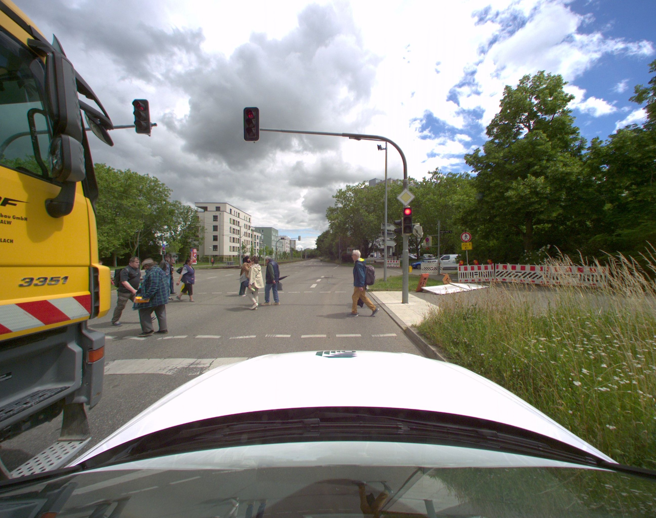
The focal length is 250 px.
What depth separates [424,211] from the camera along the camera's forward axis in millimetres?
34190

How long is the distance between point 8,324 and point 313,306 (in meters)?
6.72

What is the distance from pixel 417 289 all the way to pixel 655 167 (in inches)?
468

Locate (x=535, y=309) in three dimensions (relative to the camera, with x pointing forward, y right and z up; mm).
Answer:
(3643, 3005, -763)

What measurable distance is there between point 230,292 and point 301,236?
42988 millimetres

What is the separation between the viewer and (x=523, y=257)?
1442 cm

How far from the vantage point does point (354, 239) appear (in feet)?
162

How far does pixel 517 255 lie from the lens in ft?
51.2

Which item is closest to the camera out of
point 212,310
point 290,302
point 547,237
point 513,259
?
point 212,310

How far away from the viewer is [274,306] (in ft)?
26.0

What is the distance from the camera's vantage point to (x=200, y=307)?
784 centimetres

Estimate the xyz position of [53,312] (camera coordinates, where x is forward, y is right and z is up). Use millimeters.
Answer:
(1459, -1661, -321)

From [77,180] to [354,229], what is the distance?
46445 mm

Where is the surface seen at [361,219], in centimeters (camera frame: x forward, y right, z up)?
(4630, 545, 699)

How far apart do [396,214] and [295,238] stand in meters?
22.0

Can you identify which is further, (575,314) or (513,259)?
(513,259)

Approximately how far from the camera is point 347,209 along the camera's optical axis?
4303 cm

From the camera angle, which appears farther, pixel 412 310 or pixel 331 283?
pixel 331 283

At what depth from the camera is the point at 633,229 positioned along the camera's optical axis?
9.99m

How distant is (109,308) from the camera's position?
5.64 feet

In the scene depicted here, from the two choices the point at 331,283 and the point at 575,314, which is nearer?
the point at 575,314

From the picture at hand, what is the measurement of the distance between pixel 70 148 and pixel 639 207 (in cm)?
1718

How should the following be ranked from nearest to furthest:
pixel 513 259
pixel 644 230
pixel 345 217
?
pixel 644 230 → pixel 513 259 → pixel 345 217
